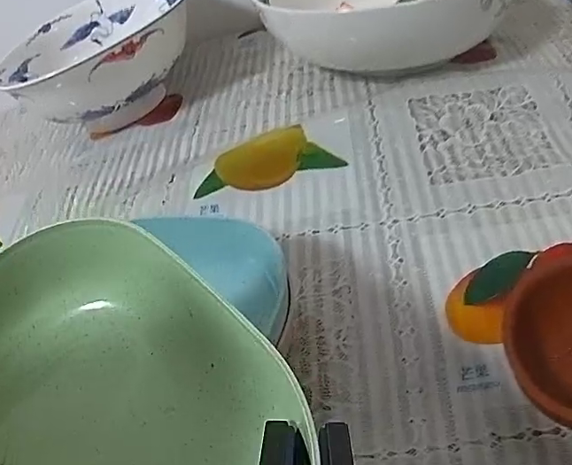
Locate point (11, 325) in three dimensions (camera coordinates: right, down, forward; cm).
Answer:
(-9.4, 2.9, 16.8)

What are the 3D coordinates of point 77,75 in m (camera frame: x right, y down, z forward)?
(-0.143, -0.111, 0.348)

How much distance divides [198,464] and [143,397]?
0.028 meters

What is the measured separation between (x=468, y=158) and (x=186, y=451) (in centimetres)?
22.3

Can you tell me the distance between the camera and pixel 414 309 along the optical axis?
0.743 feet

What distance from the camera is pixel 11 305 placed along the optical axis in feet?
0.549

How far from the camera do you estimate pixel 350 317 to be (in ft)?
0.762

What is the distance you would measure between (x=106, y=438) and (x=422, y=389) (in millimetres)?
119

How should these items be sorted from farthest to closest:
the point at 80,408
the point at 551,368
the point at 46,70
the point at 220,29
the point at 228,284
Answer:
the point at 220,29, the point at 46,70, the point at 228,284, the point at 551,368, the point at 80,408

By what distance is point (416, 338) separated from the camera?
8.52 inches

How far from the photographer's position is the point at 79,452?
0.144 m

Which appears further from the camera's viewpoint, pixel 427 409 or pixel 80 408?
pixel 427 409

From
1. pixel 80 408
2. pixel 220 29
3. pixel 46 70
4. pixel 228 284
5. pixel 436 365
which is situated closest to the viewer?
pixel 80 408

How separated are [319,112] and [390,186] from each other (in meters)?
0.096

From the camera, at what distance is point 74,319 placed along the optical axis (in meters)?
0.172

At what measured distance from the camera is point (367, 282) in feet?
0.800

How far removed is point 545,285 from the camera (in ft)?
0.616

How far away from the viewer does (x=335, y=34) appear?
0.326 m

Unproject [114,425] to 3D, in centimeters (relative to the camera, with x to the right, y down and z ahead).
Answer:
(-5.1, 5.5, 14.7)

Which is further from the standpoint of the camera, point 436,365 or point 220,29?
point 220,29

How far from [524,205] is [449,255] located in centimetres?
5.1

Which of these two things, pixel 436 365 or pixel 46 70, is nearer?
pixel 436 365

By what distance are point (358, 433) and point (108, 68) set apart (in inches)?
11.49
